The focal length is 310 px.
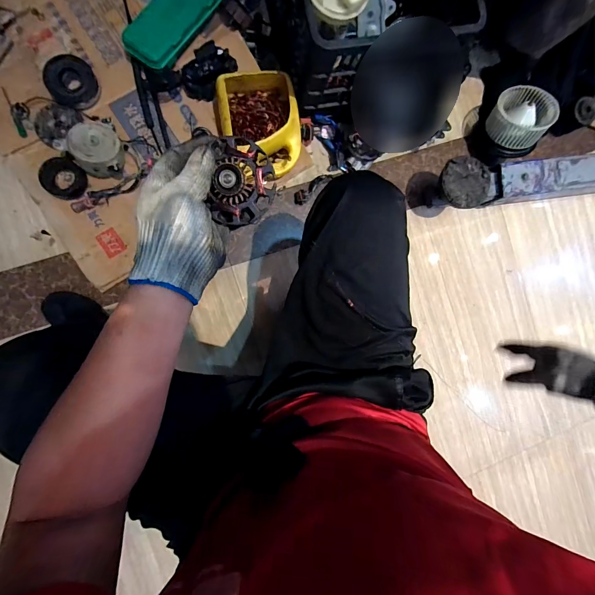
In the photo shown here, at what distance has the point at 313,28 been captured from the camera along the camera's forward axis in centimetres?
54.2

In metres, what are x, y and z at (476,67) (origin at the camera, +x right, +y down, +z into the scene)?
(0.520, -0.667, 0.889)

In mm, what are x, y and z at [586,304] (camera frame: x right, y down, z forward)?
(912, 23, 968)

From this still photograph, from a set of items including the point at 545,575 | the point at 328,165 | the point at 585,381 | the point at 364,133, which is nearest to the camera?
the point at 545,575

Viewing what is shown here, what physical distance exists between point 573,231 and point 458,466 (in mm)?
805

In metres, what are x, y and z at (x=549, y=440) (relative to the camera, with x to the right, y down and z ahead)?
(0.815, 0.464, 0.993)

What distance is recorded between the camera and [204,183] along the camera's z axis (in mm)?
265

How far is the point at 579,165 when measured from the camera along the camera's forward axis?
2.628 ft

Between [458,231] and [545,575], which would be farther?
[458,231]

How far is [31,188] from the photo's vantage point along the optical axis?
0.72 m

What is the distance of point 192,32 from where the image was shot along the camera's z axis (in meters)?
0.73

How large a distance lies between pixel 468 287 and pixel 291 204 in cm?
57.6

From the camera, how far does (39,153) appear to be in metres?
0.73

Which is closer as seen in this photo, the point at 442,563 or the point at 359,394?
the point at 442,563

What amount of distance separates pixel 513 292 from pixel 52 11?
1438mm

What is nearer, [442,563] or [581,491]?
[442,563]

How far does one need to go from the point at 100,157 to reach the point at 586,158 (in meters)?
1.20

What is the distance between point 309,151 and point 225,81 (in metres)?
0.25

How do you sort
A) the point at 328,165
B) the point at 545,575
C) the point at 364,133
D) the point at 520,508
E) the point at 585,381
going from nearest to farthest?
the point at 545,575 → the point at 585,381 → the point at 364,133 → the point at 328,165 → the point at 520,508

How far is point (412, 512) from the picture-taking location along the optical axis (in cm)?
21.7

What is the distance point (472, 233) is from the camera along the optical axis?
0.90 m

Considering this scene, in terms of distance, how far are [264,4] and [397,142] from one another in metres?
0.51

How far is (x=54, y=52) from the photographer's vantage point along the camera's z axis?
2.430ft
